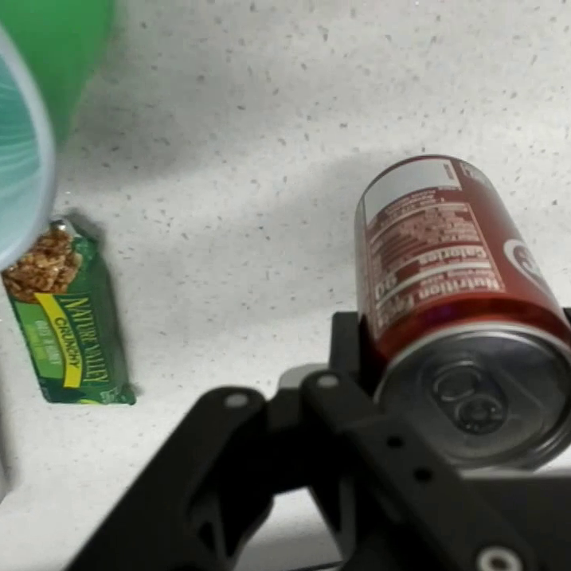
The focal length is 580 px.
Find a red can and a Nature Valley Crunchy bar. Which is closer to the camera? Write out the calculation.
Red can: pixel (467, 327), depth ≈ 13.4 cm
Nature Valley Crunchy bar: pixel (56, 279), depth ≈ 26.5 cm
Depths: 13.4 < 26.5
Closer to the camera: red can
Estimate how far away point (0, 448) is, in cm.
37.5
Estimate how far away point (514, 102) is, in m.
0.25
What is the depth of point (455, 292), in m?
0.14
